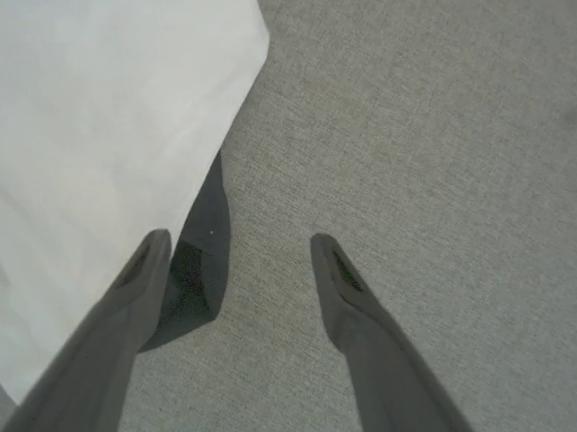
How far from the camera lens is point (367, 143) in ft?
0.629

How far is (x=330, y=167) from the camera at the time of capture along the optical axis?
18.7 cm

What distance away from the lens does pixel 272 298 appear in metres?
0.176

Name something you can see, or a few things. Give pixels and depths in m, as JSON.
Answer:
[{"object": "black sleeve", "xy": [206, 237], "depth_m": 0.166}]

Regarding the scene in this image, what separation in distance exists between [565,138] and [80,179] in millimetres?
259

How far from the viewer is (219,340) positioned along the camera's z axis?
0.168 metres

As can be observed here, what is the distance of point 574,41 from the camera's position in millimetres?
223

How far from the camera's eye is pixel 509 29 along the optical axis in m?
0.214

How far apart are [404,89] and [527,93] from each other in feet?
0.234

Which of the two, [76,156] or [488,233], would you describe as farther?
[488,233]

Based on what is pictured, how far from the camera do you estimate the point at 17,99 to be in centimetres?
14.7

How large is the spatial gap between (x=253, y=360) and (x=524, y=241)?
0.512ft

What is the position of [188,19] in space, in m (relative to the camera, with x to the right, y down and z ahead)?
(-0.048, -0.096, 0.164)

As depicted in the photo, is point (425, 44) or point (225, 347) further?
point (425, 44)

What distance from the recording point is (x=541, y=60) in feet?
0.713

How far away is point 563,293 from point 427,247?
0.082 metres

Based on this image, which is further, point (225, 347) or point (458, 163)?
point (458, 163)

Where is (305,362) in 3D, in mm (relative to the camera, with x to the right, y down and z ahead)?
(8, 72, 177)
